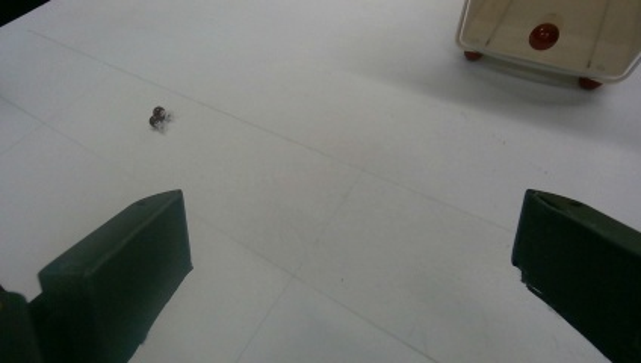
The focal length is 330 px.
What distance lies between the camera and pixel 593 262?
0.070 m

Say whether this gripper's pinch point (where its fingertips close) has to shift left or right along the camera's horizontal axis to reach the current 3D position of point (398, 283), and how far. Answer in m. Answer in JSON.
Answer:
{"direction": "right", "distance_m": 0.039}

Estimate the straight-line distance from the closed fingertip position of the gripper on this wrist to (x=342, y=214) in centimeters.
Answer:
11.5

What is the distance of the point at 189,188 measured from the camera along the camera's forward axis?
254mm

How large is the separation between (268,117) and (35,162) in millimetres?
211

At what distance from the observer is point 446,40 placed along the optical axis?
1.060ft

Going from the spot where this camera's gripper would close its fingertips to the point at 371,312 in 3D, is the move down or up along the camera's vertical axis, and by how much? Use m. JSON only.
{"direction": "down", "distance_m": 0.067}

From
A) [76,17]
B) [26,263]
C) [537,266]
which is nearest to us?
[537,266]

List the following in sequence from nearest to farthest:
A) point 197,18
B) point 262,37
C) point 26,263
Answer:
point 26,263 < point 262,37 < point 197,18

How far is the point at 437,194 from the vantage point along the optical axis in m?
0.227

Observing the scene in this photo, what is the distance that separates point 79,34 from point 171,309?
395 mm

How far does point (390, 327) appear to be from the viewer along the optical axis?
0.183 meters

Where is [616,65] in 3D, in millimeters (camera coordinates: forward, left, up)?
(237, -216, 85)

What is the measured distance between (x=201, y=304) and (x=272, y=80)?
209mm

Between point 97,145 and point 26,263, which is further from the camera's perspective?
point 97,145

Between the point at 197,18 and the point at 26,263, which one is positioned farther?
the point at 197,18

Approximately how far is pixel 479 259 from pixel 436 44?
22.0 cm

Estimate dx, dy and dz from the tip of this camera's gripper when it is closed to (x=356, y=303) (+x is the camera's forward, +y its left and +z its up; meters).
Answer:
(0.080, -0.013, -0.063)

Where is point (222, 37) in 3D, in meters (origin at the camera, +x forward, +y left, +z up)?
(0.370, 0.109, 0.164)

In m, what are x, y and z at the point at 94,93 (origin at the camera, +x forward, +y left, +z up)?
(0.338, 0.233, 0.093)

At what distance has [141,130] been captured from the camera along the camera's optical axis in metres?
0.297

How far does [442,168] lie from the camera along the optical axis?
0.239 meters

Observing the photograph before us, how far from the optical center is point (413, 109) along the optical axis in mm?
275

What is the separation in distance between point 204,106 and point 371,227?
0.194m

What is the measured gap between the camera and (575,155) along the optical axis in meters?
0.233

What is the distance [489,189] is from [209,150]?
21.7 centimetres

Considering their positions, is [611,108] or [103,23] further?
[103,23]
